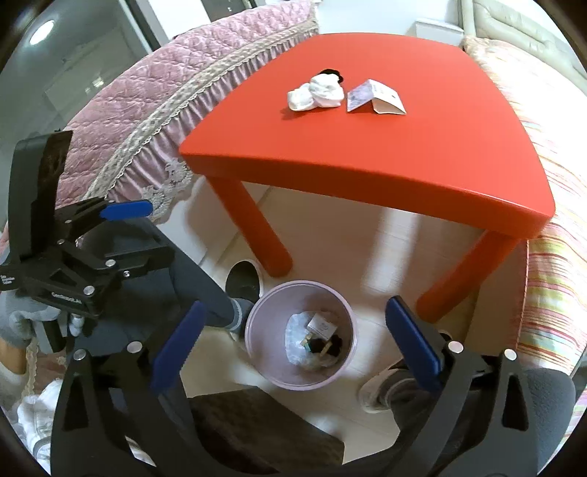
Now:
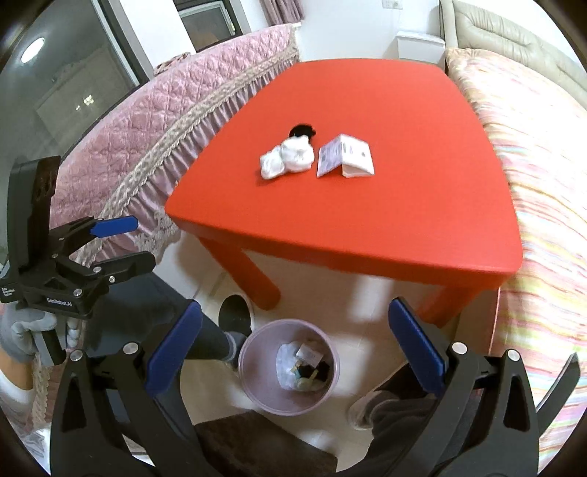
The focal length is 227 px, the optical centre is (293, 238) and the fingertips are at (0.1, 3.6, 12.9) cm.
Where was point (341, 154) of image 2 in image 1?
[372, 92]
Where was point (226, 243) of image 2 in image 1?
[245, 183]
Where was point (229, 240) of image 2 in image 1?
[251, 174]
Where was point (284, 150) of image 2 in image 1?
[314, 84]
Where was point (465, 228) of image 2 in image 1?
[496, 168]
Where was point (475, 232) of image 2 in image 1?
[506, 174]
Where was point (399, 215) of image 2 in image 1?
[433, 148]
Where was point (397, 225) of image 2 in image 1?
[433, 156]
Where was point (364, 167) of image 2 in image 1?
[396, 105]
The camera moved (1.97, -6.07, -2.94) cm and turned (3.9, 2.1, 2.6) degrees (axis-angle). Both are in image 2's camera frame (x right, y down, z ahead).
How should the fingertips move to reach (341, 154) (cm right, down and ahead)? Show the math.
In image 1: (372, 92)
Lens distortion: too large to triangulate
Estimated depth ≈ 26.5 cm
Right of the camera ≈ 6.1 cm
Down from the camera ≈ -10.5 cm
From the fingertips = (right, down, depth) - fingertips = (6.1, -10.5, 26.5) - (0.1, 3.6, 12.9) = (6.0, -14.1, 13.6) cm
Between the fingers? no
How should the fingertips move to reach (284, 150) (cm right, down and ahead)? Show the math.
In image 1: (314, 84)
Lens distortion: too large to triangulate
Estimated depth ≈ 26.8 cm
Right of the camera ≈ -1.1 cm
Down from the camera ≈ -11.0 cm
From the fingertips = (right, down, depth) - fingertips = (-1.1, -11.0, 26.8) - (0.1, 3.6, 12.9) = (-1.2, -14.6, 13.9) cm
Between the fingers? no
